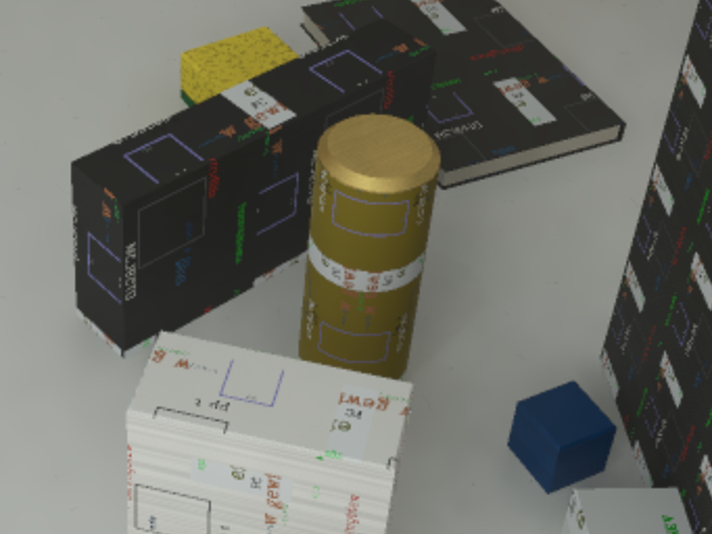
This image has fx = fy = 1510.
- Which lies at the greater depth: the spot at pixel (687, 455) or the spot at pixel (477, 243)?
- the spot at pixel (477, 243)
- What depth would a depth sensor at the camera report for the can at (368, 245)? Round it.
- About 65 cm.
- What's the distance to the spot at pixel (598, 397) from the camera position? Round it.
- Around 74 cm.
